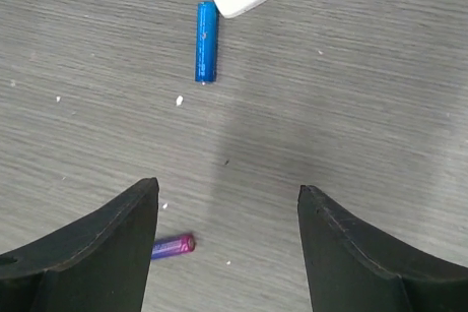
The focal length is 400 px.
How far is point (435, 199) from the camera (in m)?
0.199
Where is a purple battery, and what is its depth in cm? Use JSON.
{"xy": [179, 245], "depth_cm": 22.6}
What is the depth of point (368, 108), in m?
0.203
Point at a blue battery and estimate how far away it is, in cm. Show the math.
Location: (206, 14)
Opposite edges: (205, 82), (208, 1)
Size in the image = sqrt((208 - 205)**2 + (82 - 1)**2) = 81 px
Real size ~ 4.2 cm
Depth = focal length * real size / size in the image = 400 * 4.2 / 81 = 20.7 cm
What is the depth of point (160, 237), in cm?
23.6
